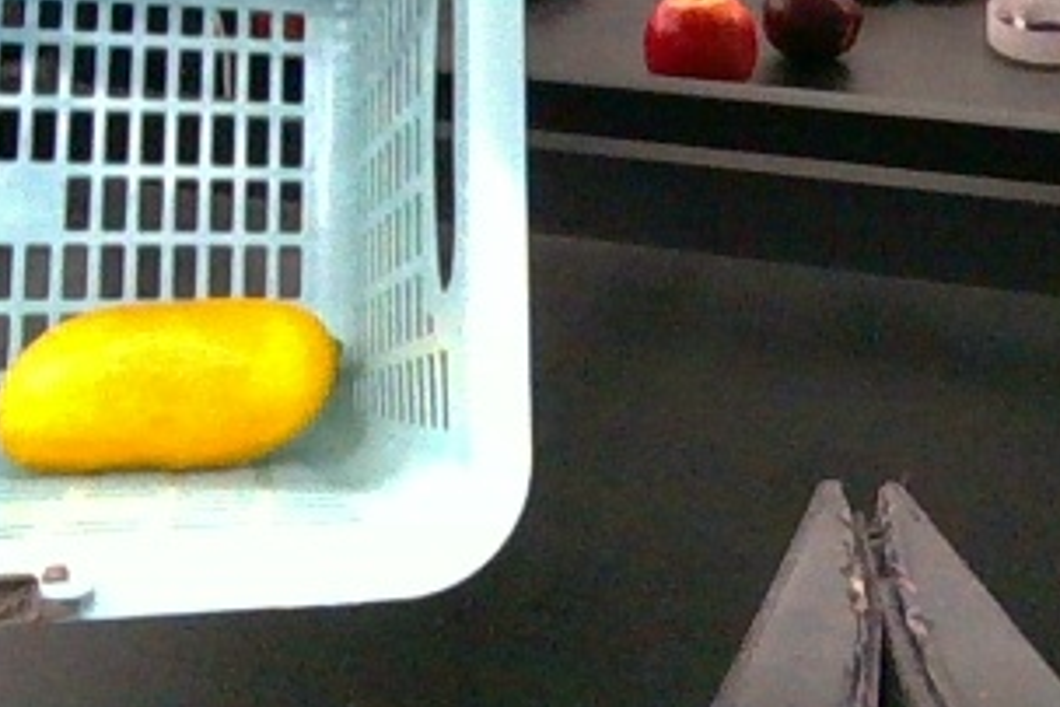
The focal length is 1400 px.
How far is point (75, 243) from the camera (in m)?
0.56
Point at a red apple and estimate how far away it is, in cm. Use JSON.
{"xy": [697, 36], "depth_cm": 110.7}
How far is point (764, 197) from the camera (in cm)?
90.6
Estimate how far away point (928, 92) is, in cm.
111.8
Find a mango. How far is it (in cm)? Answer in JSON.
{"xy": [131, 386], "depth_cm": 49.3}
